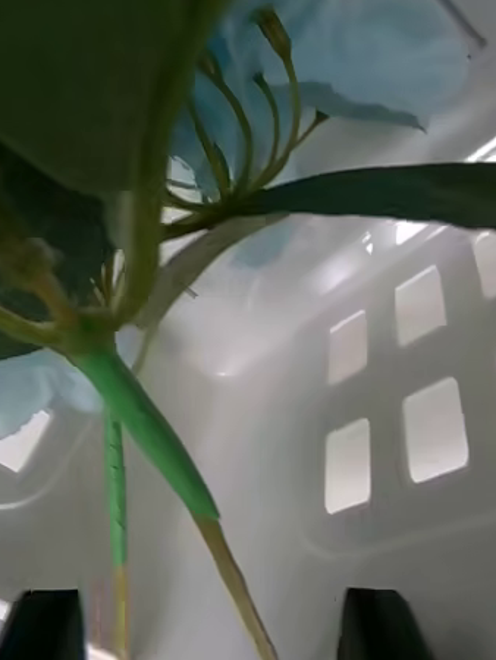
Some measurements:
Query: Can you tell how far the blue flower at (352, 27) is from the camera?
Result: Approx. 11.7 cm
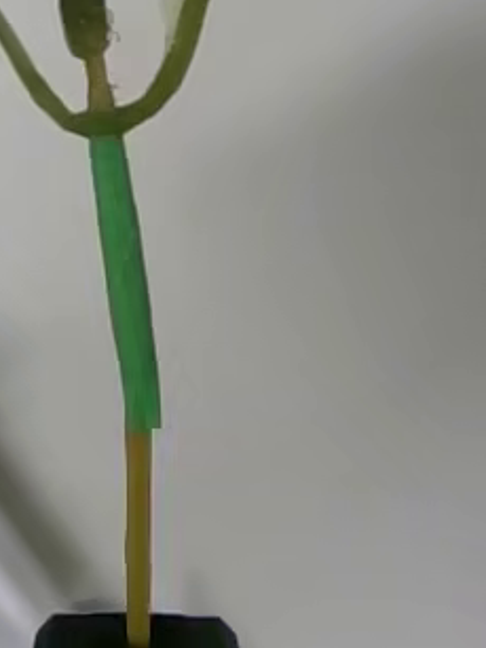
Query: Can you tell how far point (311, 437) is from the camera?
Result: Approx. 35.8 cm
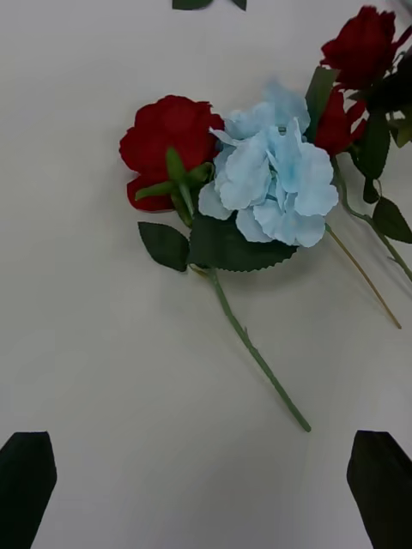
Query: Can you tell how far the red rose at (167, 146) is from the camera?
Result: Approx. 25.9 cm
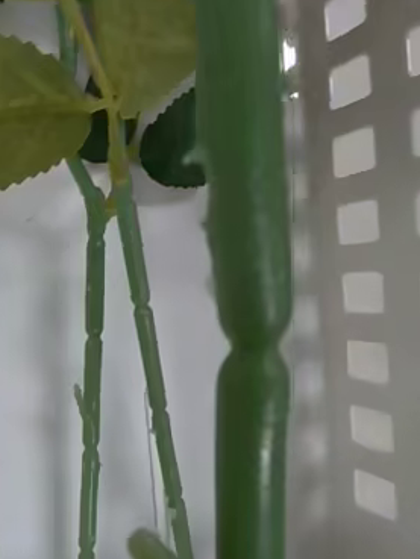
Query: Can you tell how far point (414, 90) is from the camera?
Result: Approx. 18.5 cm
